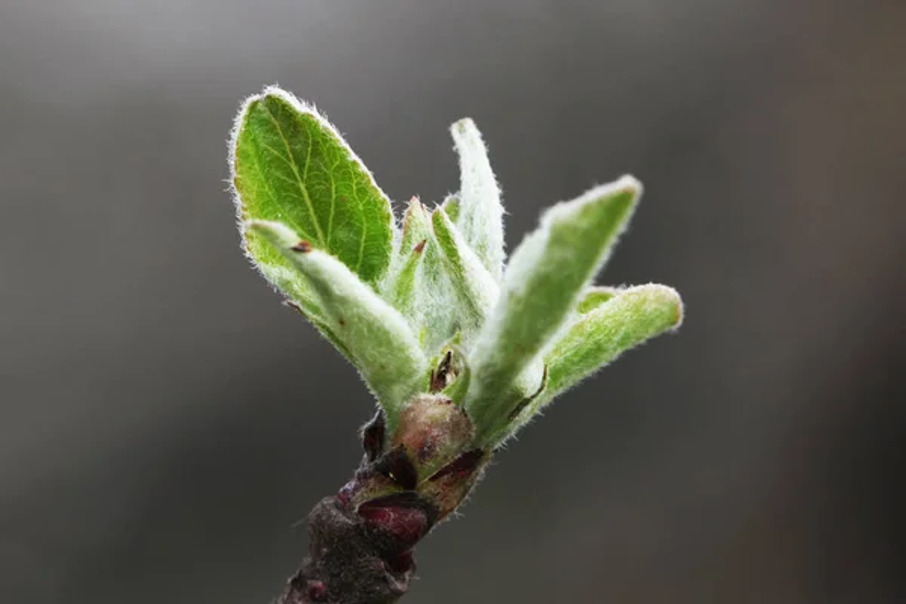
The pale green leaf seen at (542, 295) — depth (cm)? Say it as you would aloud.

Eight centimetres

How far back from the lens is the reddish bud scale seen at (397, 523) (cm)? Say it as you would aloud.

Eight centimetres

